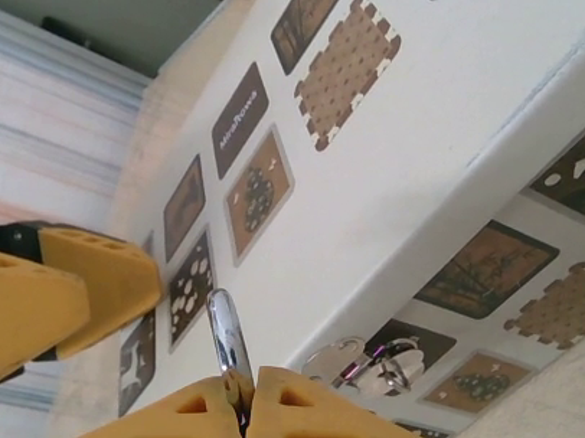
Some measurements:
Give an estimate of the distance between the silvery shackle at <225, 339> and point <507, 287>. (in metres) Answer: 0.090 metres
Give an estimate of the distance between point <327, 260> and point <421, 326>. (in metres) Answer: 0.031 metres
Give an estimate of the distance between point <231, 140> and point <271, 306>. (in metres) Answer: 0.089 metres
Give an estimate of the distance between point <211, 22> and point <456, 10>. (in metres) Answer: 0.544 metres
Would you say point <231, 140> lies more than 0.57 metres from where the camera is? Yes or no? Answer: no
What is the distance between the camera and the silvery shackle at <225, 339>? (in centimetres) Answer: 8.7 centimetres
